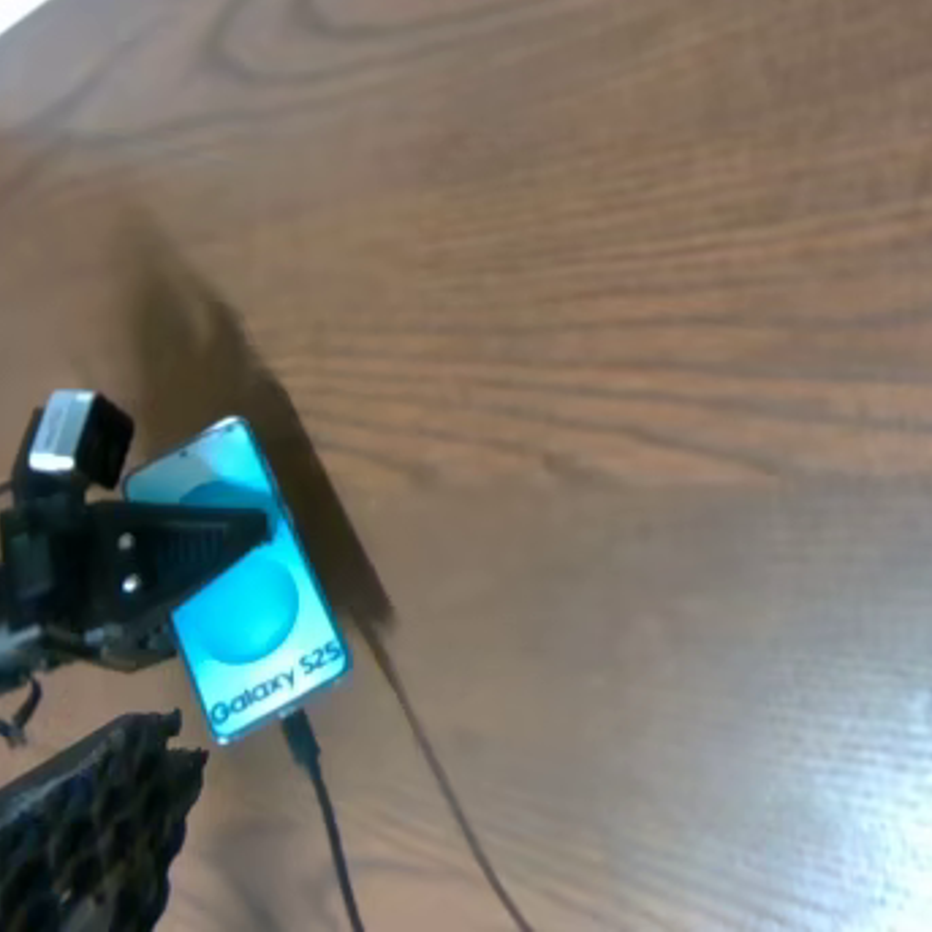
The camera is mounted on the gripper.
(1) What's the approach distance from the fingertips to the phone at [256, 631]? Answer in a sentence.
Solution: Measured along the approach axis, the fingertips are short of the phone at [256, 631] by 10.3 inches.
